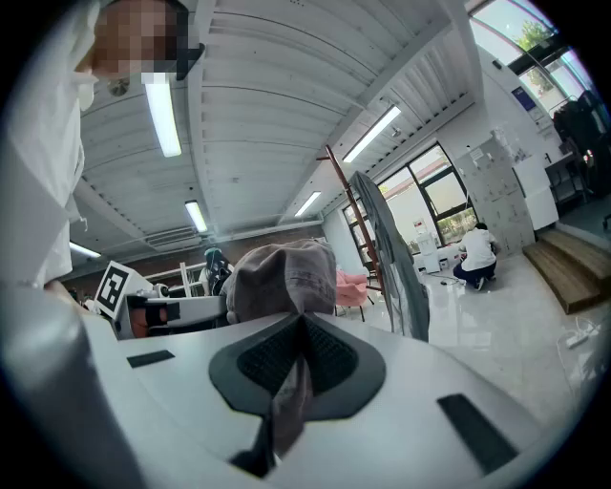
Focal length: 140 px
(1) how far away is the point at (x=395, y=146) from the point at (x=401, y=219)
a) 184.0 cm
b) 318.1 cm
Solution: a
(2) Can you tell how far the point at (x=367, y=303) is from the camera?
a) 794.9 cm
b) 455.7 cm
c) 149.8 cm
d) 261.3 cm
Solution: d
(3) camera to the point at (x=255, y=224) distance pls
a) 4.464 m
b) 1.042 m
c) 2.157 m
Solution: a
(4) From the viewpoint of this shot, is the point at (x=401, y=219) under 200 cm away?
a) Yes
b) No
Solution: b
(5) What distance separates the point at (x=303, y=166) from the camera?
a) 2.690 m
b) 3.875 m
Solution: a
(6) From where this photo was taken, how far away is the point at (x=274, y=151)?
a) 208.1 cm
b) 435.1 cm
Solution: a
